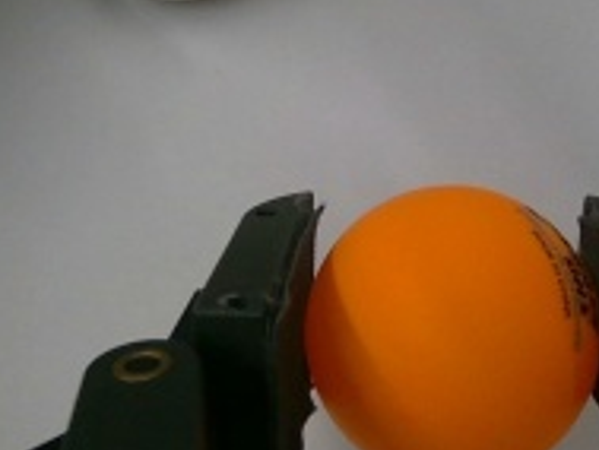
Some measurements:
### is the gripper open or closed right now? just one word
open

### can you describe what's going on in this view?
a dark gripper has its jaws on either side of an orange ball with some dark printing on it. behind them is a plain, pale grey surface, with a blurry dark shape at the top edge.

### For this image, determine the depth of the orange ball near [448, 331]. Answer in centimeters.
6.7 cm

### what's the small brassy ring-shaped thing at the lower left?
it's a metal-rimmed hole at a joint on the gripper's finger.

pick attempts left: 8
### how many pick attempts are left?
8 pick attempts

